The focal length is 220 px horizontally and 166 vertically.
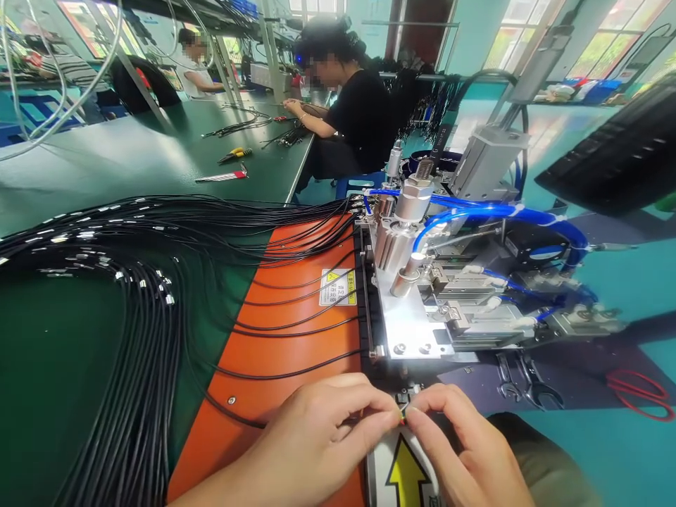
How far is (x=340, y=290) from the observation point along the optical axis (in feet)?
1.041

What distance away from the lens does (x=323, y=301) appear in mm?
304

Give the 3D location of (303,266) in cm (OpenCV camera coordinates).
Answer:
(-5.4, 2.8, 35.8)

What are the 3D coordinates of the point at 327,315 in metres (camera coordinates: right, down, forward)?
(-0.013, 0.106, 0.286)

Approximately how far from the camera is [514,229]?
10.04 inches

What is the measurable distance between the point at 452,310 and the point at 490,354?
232 mm

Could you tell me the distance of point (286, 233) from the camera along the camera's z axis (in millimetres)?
425

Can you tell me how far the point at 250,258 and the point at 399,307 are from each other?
10.48 inches

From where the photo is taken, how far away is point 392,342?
0.183m

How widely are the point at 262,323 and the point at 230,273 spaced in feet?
0.417

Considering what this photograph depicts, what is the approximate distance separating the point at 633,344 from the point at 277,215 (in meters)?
0.741

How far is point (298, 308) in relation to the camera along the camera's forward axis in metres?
0.298

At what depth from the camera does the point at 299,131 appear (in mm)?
1006

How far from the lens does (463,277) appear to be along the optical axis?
0.981 ft

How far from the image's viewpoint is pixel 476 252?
341mm

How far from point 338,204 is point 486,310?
0.369 meters

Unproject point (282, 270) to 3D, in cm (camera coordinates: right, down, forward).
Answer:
(-8.5, 3.7, 35.2)

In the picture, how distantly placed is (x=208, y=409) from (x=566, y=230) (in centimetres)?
41.5
